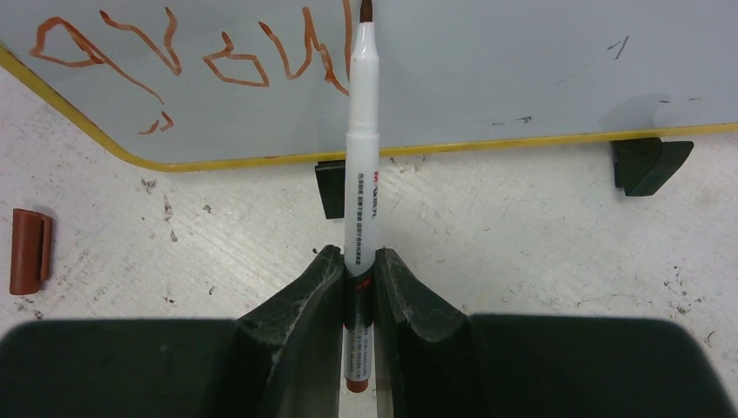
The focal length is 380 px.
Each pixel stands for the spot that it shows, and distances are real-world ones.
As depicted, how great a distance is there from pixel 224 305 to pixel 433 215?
4.51 inches

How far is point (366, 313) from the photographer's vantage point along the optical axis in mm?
125

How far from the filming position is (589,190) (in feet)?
0.610

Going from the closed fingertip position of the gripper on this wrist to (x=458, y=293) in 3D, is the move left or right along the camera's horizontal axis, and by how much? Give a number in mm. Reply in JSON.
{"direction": "right", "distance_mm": 49}

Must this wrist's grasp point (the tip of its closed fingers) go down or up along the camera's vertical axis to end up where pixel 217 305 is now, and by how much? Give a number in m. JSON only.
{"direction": "down", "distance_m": 0.031}

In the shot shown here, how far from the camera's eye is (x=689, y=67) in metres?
0.129

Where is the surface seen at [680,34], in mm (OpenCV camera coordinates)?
(98, -54, 116)

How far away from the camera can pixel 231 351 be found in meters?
0.033

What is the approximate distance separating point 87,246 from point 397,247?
15.9 centimetres

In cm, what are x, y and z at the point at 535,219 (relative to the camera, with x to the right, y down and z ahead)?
(8.4, 0.6, 18.6)

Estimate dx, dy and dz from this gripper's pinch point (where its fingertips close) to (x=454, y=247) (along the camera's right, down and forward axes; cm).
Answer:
(4.7, 0.1, 3.8)

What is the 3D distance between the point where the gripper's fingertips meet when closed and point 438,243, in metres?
0.054

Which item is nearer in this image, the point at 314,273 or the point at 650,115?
the point at 314,273

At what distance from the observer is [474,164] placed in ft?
0.615

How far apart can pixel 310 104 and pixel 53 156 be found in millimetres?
154

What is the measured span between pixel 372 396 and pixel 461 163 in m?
0.124

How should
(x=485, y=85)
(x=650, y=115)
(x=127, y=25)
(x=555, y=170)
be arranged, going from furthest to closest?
(x=555, y=170), (x=650, y=115), (x=485, y=85), (x=127, y=25)

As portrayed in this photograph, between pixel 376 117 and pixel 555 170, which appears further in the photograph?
pixel 555 170

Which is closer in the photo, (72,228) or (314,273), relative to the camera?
(314,273)

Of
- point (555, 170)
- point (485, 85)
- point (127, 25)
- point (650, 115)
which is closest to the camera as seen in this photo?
point (127, 25)

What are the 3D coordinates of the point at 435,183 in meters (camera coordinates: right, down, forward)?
(0.034, -0.013, 0.188)

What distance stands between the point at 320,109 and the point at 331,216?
0.177ft

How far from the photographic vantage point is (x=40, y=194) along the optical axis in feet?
0.633

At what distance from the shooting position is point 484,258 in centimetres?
18.7

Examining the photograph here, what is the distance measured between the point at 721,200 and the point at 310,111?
204 mm

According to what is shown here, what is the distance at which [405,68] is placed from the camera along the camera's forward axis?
0.399 feet

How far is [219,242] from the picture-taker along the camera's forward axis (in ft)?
0.624
